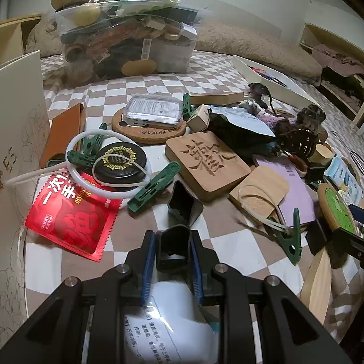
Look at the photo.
Q: Say the depth of point (265, 59). Use centimeters. Number only.
A: 74.4
Q: How far is the checked brown-and-white cloth at (228, 252) from me, looking through this camera? Use centimeters. Number only.
A: 12.4
Q: What distance separates point (303, 145) from the printed label at (169, 305)? Use centimeters. Number only.
A: 25.4
Q: Check which of point (79, 224) and the gold emblem at (120, 165) is farther from the camera.
A: gold emblem at (120, 165)
Q: The red foil sachet at (73, 220) further away than the printed label at (169, 305)?
A: yes
